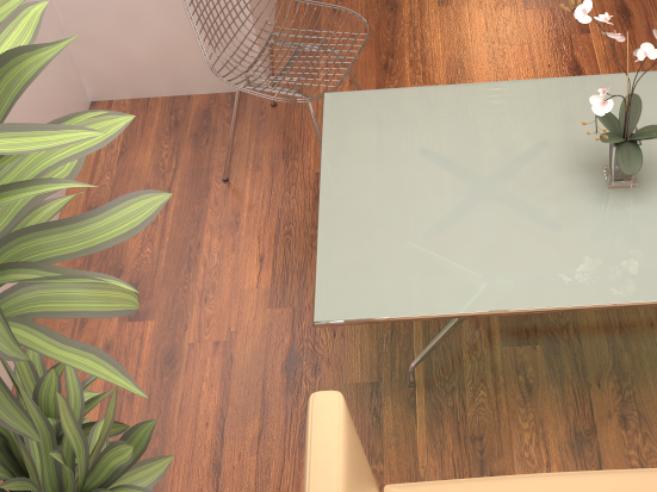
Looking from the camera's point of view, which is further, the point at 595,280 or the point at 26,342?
the point at 595,280

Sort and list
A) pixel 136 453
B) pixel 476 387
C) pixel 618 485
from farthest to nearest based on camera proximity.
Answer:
pixel 476 387
pixel 618 485
pixel 136 453

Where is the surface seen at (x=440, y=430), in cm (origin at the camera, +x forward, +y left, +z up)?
(306, -33, -54)

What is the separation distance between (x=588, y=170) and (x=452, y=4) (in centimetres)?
184

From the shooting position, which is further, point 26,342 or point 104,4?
point 104,4

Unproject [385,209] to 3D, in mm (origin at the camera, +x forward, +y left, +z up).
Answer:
(2932, -160, 102)

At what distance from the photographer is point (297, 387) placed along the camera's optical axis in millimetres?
3239

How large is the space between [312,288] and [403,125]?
671 millimetres

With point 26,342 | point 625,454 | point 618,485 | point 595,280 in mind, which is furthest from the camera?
point 625,454

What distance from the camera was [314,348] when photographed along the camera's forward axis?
11.0 feet

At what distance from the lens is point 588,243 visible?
108 inches

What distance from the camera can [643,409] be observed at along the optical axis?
302 cm

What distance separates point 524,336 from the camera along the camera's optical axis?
326cm

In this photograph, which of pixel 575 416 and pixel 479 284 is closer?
pixel 479 284

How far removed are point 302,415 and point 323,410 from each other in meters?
0.99

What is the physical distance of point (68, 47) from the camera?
13.7ft

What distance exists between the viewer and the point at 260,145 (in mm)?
4061

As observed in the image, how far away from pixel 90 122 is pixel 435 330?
1972mm

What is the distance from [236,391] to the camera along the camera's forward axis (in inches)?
128

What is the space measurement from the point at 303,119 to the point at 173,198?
61 centimetres

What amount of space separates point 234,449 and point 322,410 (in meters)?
0.99

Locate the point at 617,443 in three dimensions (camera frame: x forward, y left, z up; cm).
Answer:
(295, -83, -57)

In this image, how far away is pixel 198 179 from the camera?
397 centimetres
